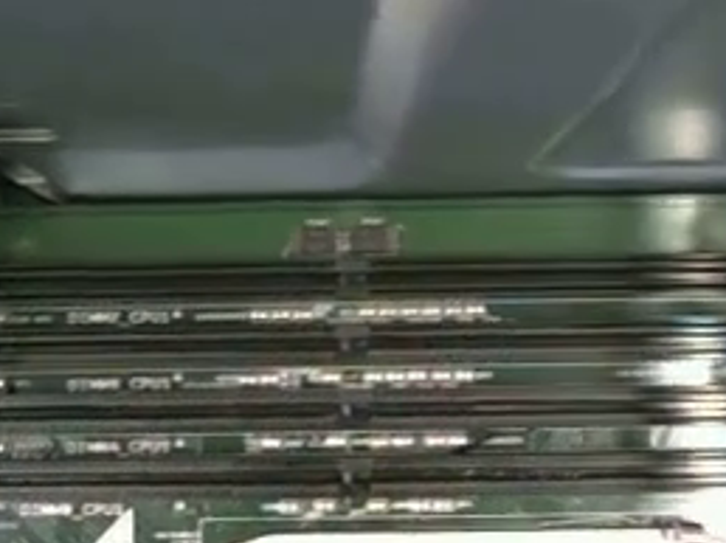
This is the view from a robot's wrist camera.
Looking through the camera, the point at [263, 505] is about 17.2 cm away.
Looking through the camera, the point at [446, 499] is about 17.3 cm away.
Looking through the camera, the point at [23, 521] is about 16.9 cm away.
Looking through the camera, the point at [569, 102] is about 14.0 cm away.
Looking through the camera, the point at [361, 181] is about 17.7 cm away.
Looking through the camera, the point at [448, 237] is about 17.9 cm away.
